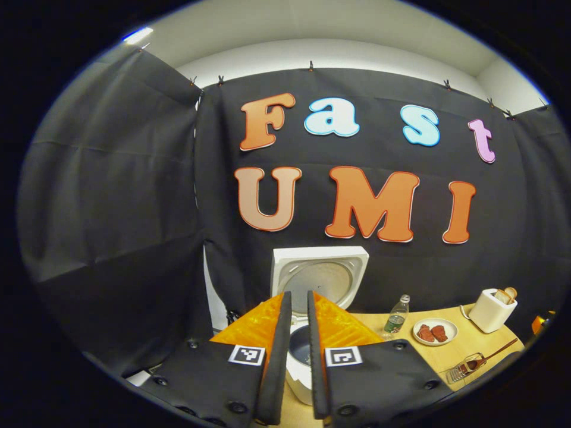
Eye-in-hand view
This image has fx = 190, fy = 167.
more distant of the spot at pixel 312,222 / the spot at pixel 404,296:
the spot at pixel 312,222
sensor-to-raised lid at 319,276 distance:
0.408 m
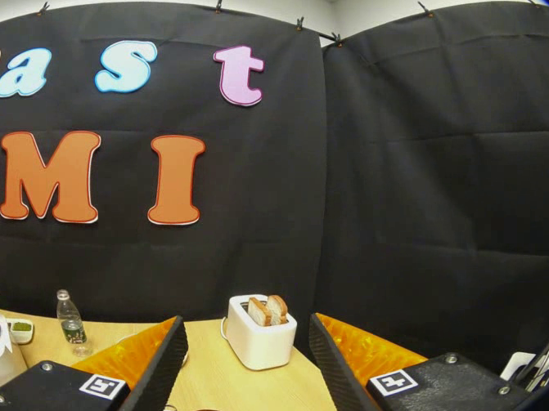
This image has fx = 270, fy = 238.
more distant of the spot at pixel 339,294 / the toaster at 258,340:
the spot at pixel 339,294
sensor-to-spot at pixel 354,271 distance:
0.847 m
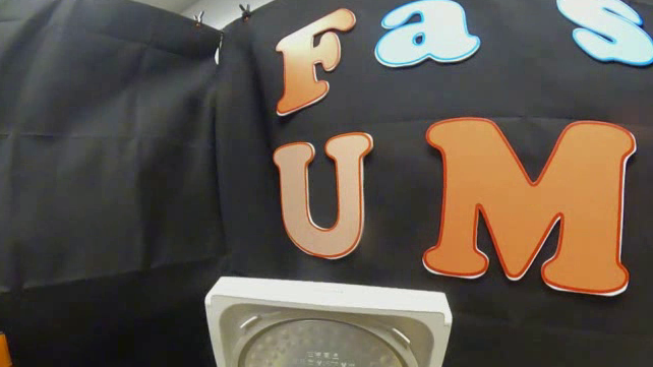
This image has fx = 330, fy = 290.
more distant of the spot at pixel 460,78 / the spot at pixel 142,293:
the spot at pixel 142,293
sensor-to-spot at pixel 328,320 distance:
0.275 m
